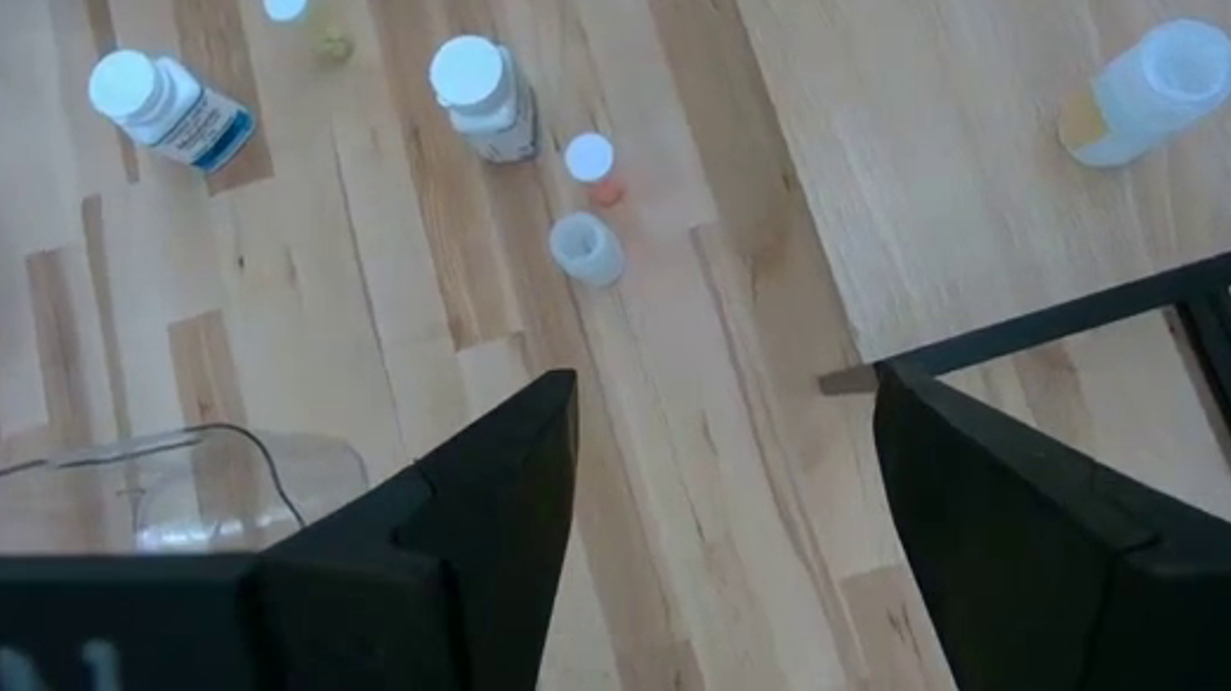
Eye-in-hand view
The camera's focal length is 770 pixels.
Operator: In terms of actual physical length, which is longer, the small pale translucent bottle at <1163, 86> or the white bottle at <147, 93>?
Robot: the white bottle
Operator: Horizontally in the photo, is the path from the small pale translucent bottle at <1163, 86> to the white bottle at <147, 93> to the right or to the left?
Robot: left
Operator: In relation to the white bottle at <147, 93>, is the small orange bottle at <588, 152> right or left in the image?
Robot: right
Operator: The small orange bottle at <588, 152> is where the small pale translucent bottle at <1163, 86> needs to go. Does it have to move closer to the camera or farther from the camera?
Robot: farther
Operator: Look at the white bottle at <147, 93>. Is the small pale translucent bottle at <1163, 86> farther from the camera than that, or closer?
Robot: closer
